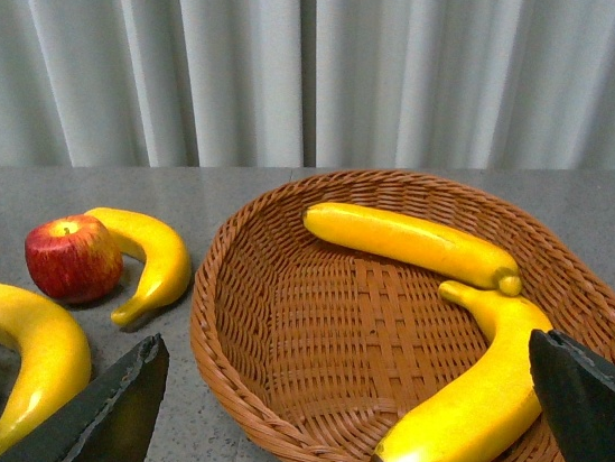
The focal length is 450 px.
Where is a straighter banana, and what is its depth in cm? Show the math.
Pixel: (410, 242)
Edges: (307, 209), (520, 274)
Apparent span = sqrt((520 - 307)^2 + (274 - 209)^2) = 223 px
Physical span ≈ 17.9 cm
Distance from the camera = focal length * physical span / apparent span = 450 * 17.9 / 223 = 36.1 cm
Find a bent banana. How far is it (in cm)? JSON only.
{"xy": [478, 398], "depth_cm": 21.9}
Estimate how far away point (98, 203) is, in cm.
55.5
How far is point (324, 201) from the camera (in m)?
0.43
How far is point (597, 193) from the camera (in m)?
0.56
